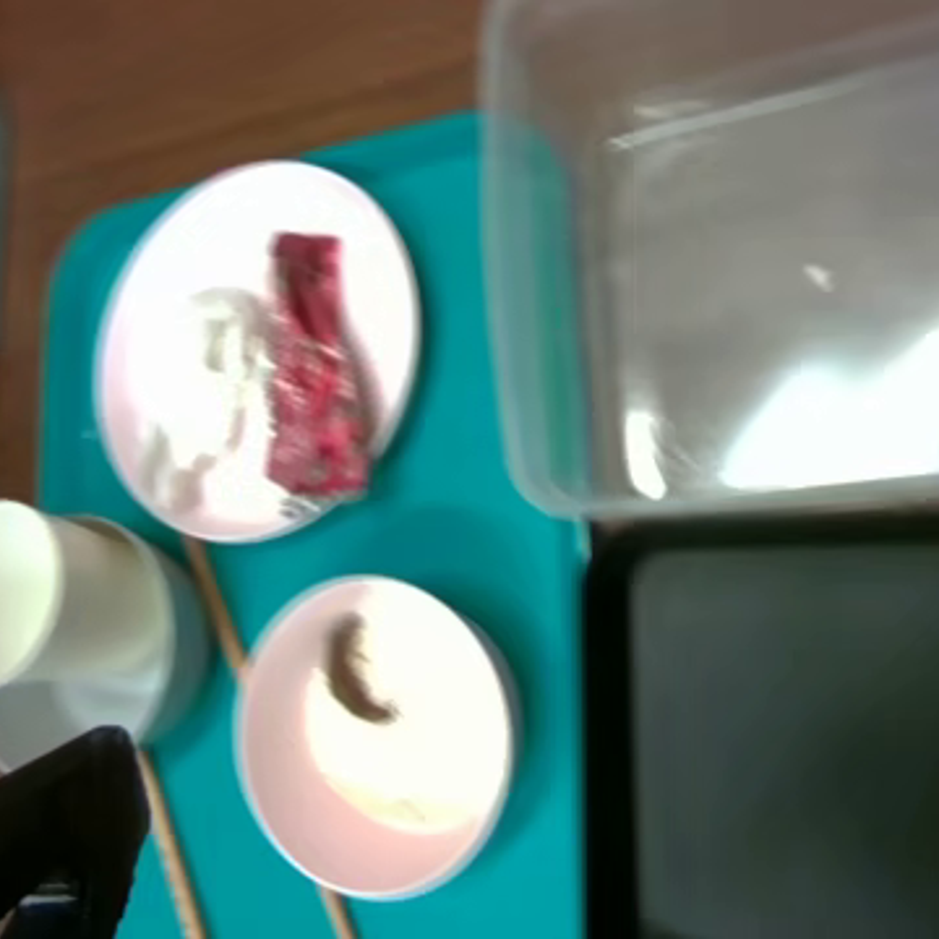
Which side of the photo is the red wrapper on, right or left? left
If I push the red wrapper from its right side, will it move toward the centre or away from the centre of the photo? away from the centre
